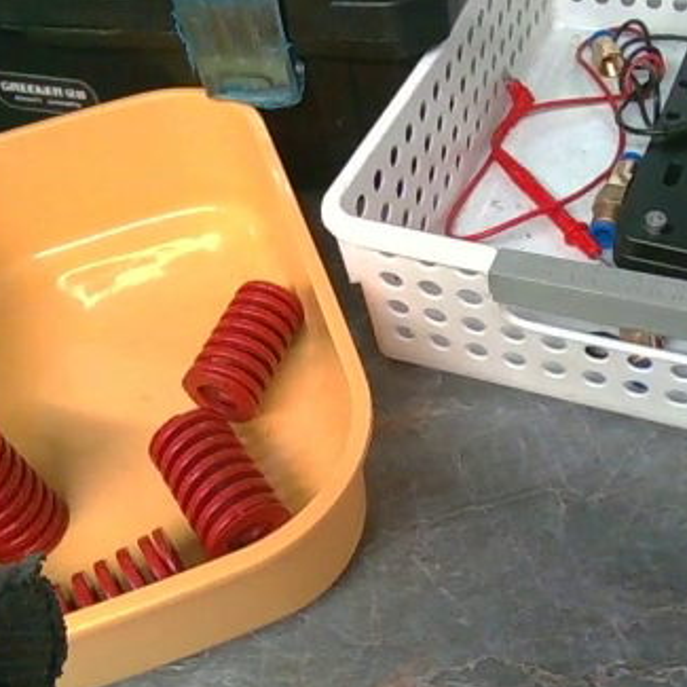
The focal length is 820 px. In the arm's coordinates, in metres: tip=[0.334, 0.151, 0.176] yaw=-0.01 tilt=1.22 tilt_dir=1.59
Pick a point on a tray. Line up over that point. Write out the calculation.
Tray: at (58, 267)
Going straight down, the gripper lands: below the image
Error right in the image ~ -0.185 m
Error up in the image ~ 0.237 m
Image right, in the arm's axes = (cos(yaw), sin(yaw)) = (cos(-0.01), sin(-0.01)) = (1.000, -0.010)
Image up, in the arm's axes = (-sin(yaw), cos(yaw)) = (0.010, 1.000)
Move = error right * image right + error up * image up = -0.185 * (1.000, -0.010) + 0.237 * (0.010, 1.000) = (-0.183, 0.239) m
New position = tip + move = (0.334, 0.151) + (-0.183, 0.239) = (0.151, 0.390) m
Length of the move = sqrt((-0.183)**2 + 0.239**2) = 0.301 m
Already lined up (within 0.02 m)? 0.301 >= 0.02, so no
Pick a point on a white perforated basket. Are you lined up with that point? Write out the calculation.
White perforated basket: at (586, 267)
Going straight down, the gripper lands: below the image
Error right in the image ~ 0.043 m
Error up in the image ~ 0.136 m
Image right, in the arm's axes = (cos(yaw), sin(yaw)) = (cos(-0.01), sin(-0.01)) = (1.000, -0.010)
Image up, in the arm's axes = (-sin(yaw), cos(yaw)) = (0.010, 1.000)
Move = error right * image right + error up * image up = 0.043 * (1.000, -0.010) + 0.136 * (0.010, 1.000) = (0.044, 0.136) m
New position = tip + move = (0.334, 0.151) + (0.044, 0.136) = (0.378, 0.287) m
Length of the move = sqrt(0.044**2 + 0.136**2) = 0.143 m
Lined up (within 0.02 m)? 0.143 >= 0.02, so no
